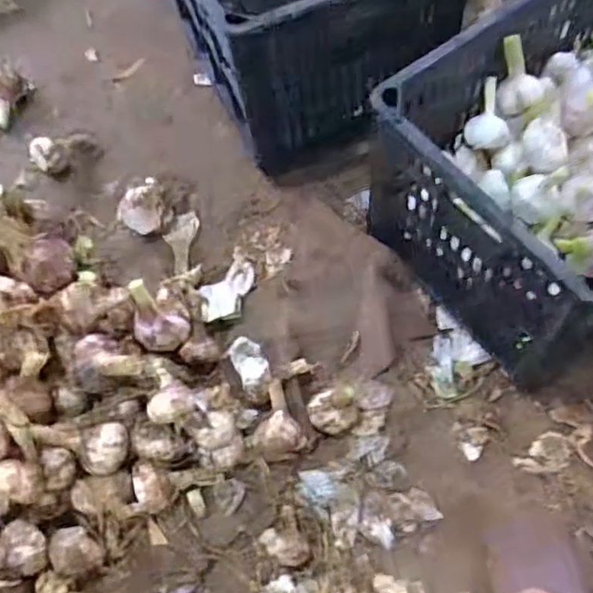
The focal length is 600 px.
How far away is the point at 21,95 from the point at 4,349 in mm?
463

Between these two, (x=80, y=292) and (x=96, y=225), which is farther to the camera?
(x=96, y=225)

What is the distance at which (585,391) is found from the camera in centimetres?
64.7

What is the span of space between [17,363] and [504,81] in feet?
1.938

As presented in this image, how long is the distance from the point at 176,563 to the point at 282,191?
466mm

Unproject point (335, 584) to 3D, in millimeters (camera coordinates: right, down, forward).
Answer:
(41, 294, 590)

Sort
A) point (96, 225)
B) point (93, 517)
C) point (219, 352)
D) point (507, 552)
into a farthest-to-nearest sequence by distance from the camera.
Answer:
point (96, 225) → point (219, 352) → point (93, 517) → point (507, 552)

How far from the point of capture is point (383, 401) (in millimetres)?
673

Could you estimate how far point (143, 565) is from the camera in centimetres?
63.1

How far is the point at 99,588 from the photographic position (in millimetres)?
611

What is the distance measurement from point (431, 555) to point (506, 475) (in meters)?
0.121

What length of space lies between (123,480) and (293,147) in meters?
0.447

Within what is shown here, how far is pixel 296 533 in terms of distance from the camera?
2.040 ft

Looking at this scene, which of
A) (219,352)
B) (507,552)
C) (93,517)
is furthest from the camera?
(219,352)

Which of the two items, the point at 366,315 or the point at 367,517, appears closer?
the point at 367,517

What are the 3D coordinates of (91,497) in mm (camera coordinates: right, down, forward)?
(-199, 202, 614)

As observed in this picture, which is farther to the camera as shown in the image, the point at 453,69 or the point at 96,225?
the point at 96,225

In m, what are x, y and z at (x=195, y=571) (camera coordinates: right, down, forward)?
(-0.103, 0.288, 0.624)

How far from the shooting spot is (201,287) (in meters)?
0.767

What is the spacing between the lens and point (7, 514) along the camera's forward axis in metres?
0.604

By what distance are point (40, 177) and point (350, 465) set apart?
0.582 metres

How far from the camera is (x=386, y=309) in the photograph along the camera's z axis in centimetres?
70.6

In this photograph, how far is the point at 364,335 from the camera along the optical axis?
0.714m
